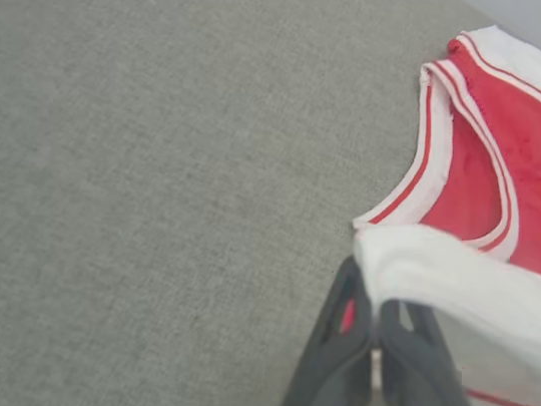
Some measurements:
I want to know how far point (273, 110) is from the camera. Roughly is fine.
I'd estimate 11in.
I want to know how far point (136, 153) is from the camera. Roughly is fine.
I'd estimate 9in.
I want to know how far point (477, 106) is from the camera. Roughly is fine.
I'd estimate 12in.
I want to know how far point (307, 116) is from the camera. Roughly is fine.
I'd estimate 11in.
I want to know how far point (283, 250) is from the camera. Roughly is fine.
I'd estimate 9in.
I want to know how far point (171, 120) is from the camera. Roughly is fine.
I'd estimate 10in.
